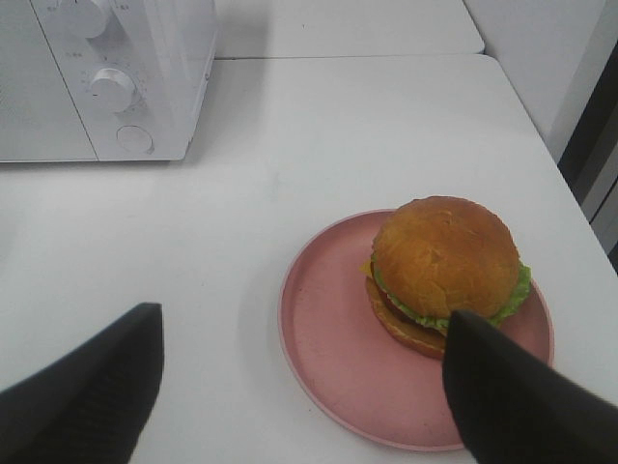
The left/right displacement of the burger near (445, 256) relative to the tool tip is 9.5 cm right.
The pink plate near (328, 337) has a depth from the camera of 38.3 cm.
For the fingertips to be even with the burger near (445, 256), the arm must advance 18.9 cm.
The left-right offset of the pink plate near (328, 337) with respect to the end effector is 2.0 cm right.
